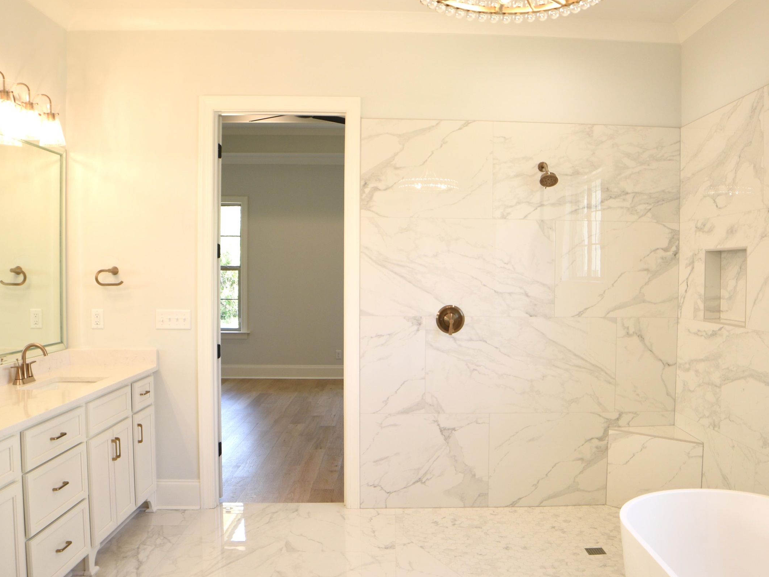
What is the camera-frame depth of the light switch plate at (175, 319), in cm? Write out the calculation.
Edges: (155, 319), (190, 319)
Actual span across the line of sight ~ 21.1 cm
Span in the image = 190 - 155 = 35 px
Focal length ~ 650 px
Distance = focal length * actual span / span in the image = 650 * 21.1 / 35 = 391.9 cm
